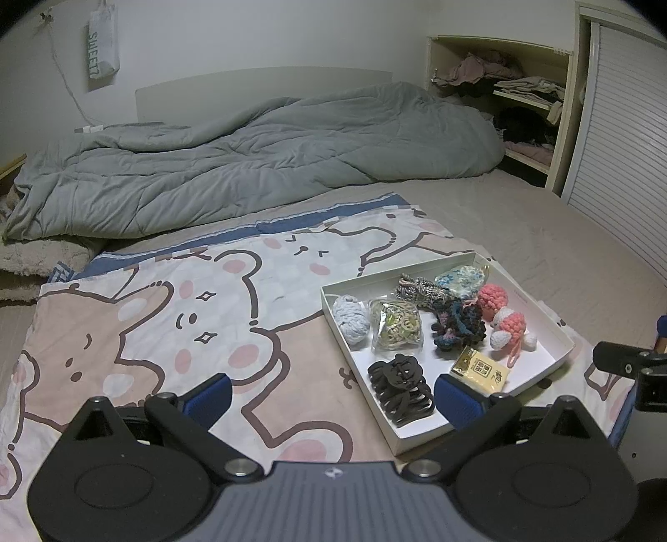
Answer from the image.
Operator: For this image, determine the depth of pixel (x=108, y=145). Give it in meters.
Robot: 0.709 meters
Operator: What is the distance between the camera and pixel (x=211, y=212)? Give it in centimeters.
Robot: 75.6 centimeters
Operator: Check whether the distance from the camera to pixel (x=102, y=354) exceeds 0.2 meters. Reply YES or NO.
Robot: YES
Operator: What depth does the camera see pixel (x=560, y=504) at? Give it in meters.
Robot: 0.039 meters
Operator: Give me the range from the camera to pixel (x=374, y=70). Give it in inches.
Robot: 45.8 inches
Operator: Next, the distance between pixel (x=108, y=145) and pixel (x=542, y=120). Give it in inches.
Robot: 69.1 inches
